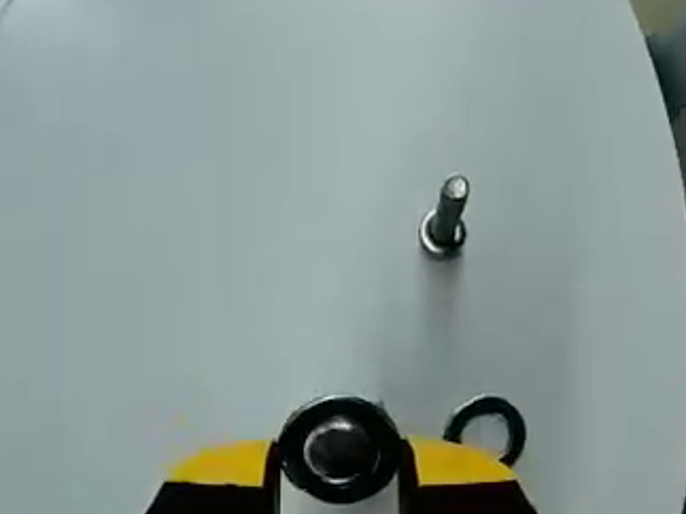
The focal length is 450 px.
> Relative to the camera, is the table near x=156, y=151 nearer than pixel x=185, y=357?
nope
> From the table near x=156, y=151, how far is pixel x=243, y=43 in meters? Digits only.
0.09
> What depth does the camera see pixel x=181, y=406 at in meters? Digits only.
0.19
> How far is pixel x=166, y=43 away from pixel x=181, y=406 in meters? Digits only.
0.23
> Camera-to-pixel x=580, y=379 range in meters? Digits only.
0.18
> What depth would a depth sensor at the camera report for pixel x=243, y=43 in meters? Digits only.
0.25
